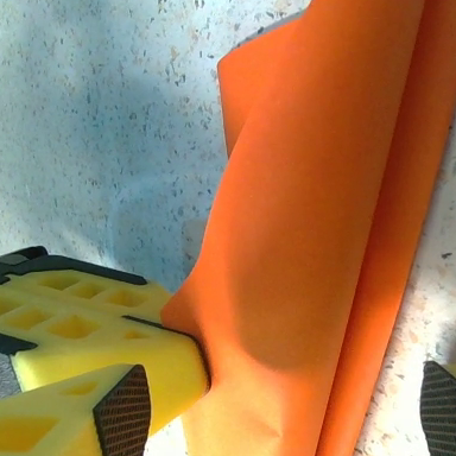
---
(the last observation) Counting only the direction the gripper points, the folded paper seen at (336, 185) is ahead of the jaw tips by 1.1 centimeters.
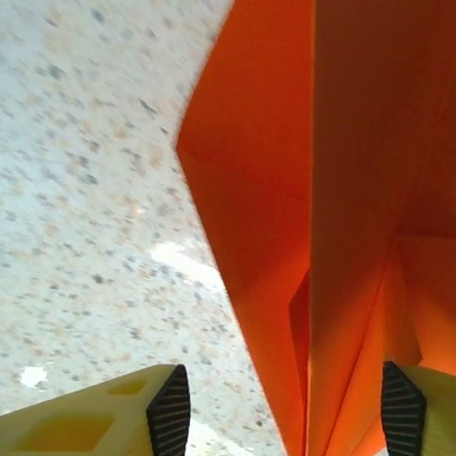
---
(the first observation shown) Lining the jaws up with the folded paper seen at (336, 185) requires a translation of 0.9 centimeters right and 3.9 centimeters up.
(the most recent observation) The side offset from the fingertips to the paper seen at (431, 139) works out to 3.2 centimeters right.
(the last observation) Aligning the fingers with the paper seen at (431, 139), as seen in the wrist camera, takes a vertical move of 4.2 centimeters up.
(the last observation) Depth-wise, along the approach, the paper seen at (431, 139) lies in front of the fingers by 3.1 centimeters.
